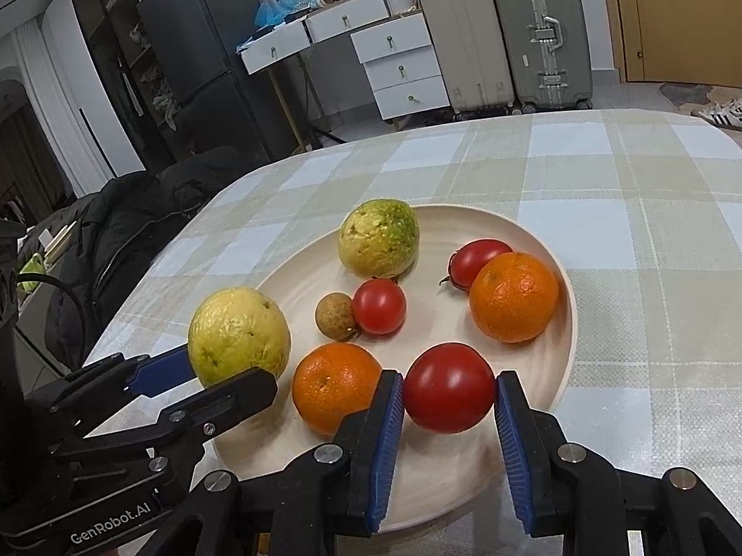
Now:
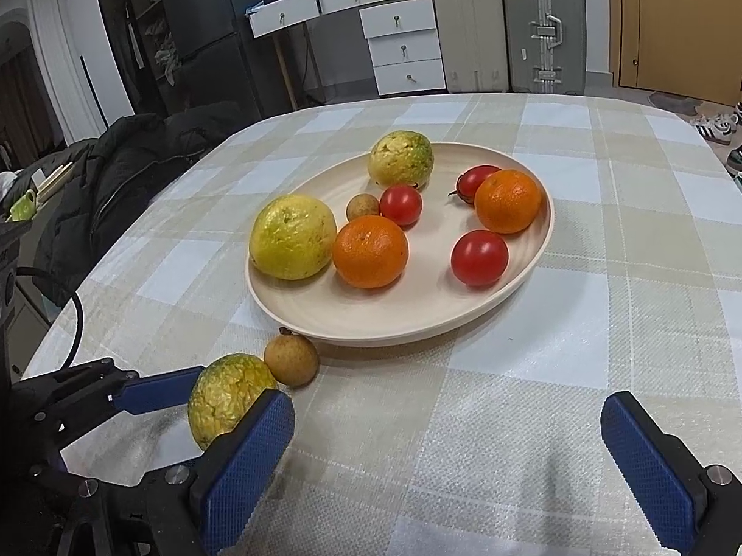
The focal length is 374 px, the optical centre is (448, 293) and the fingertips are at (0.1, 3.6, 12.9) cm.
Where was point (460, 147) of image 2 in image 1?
[451, 210]
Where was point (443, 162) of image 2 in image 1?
[433, 230]
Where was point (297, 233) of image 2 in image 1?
[239, 356]
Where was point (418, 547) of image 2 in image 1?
out of view
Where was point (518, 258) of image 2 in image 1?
[534, 378]
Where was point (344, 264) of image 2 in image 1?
[306, 414]
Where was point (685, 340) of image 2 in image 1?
out of view
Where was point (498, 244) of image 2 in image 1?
[485, 374]
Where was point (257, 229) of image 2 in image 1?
[195, 347]
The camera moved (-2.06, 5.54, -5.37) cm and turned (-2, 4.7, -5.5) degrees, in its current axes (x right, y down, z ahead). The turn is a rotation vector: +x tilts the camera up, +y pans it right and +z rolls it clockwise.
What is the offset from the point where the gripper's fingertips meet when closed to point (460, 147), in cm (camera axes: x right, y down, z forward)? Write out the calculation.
Same point in image 1: (451, 210)
Lens distortion: too large to triangulate
Estimated depth ~ 28.2 cm
Right of the camera ~ 1.0 cm
Down from the camera ~ -11.6 cm
From the fingertips = (right, down, depth) - fingertips = (1.0, -11.6, 28.2) - (0.1, 3.6, 12.9) = (0.9, -15.2, 15.3) cm
Between the fingers? no
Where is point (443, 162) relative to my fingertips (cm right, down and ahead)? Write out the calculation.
Same point in image 1: (433, 230)
Lens distortion: too large to triangulate
Estimated depth ~ 29.0 cm
Right of the camera ~ -0.4 cm
Down from the camera ~ -10.6 cm
From the fingertips = (right, down, depth) - fingertips = (-0.4, -10.6, 29.0) - (0.1, 3.6, 12.9) = (-0.5, -14.2, 16.1) cm
Between the fingers? no
